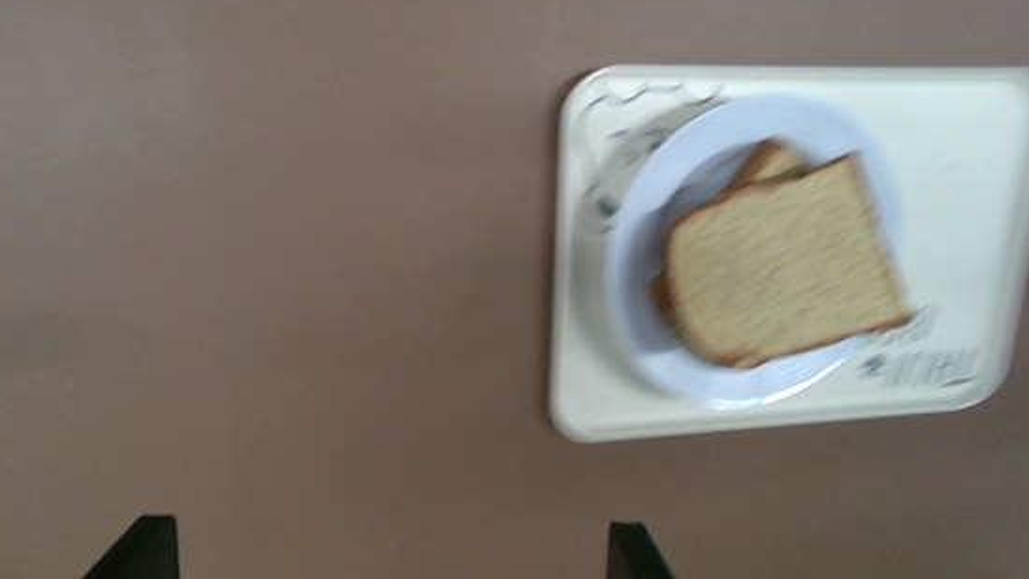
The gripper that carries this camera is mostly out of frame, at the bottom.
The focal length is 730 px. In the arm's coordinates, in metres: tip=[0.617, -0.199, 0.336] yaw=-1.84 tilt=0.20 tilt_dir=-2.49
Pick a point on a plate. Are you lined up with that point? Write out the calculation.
Plate: at (695, 164)
Going straight down, the gripper lands at: (345, 277)
Gap right in the picture: about 0.248 m
Gap up in the picture: about 0.070 m
Picture right, in the arm's axes = (cos(yaw), sin(yaw)) = (cos(-1.84), sin(-1.84)) = (-0.266, -0.964)
Picture up, in the arm's axes = (-sin(yaw), cos(yaw)) = (0.964, -0.266)
Move = gap right * picture right + gap up * picture up = 0.248 * (-0.266, -0.964) + 0.070 * (0.964, -0.266) = (0.002, -0.258) m
Target = tip + move = (0.617, -0.199) + (0.002, -0.258) = (0.619, -0.457) m
Distance to move = sqrt(0.002^2 + (-0.258)^2) = 0.258 m
Lined up (within 0.02 m)? 0.258 >= 0.02, so no
